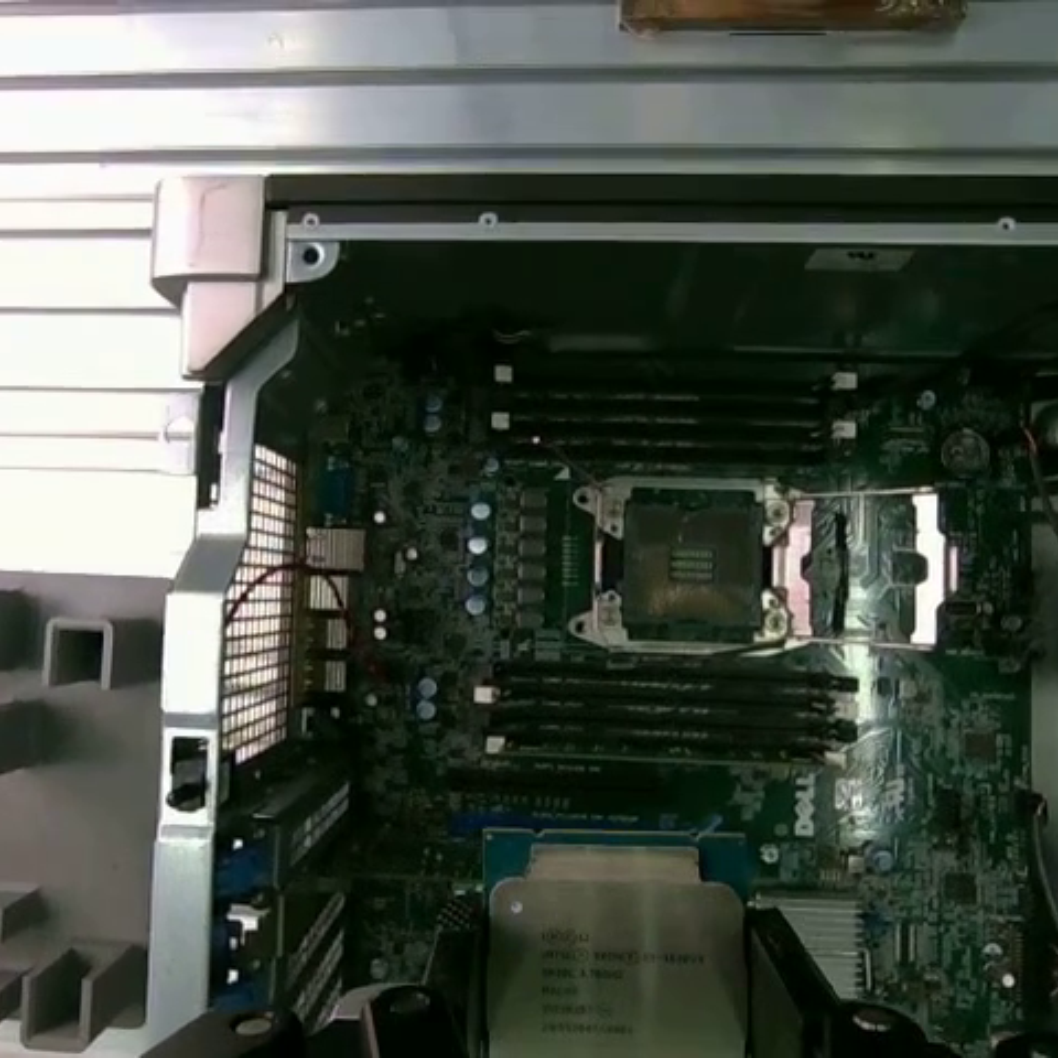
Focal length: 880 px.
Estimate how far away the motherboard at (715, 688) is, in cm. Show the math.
Physical size ≈ 29.7 cm
Edge pixels: (323, 651), (1027, 719)
Size in pixels = √((1027 - 323)² + (719 - 651)²) = 707 px
Distance = focal length · physical size / size in pixels = 880 · 29.7 / 707 = 37.0 cm
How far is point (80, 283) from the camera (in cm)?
42.6
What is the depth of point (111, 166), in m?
0.428
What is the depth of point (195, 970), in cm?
23.1
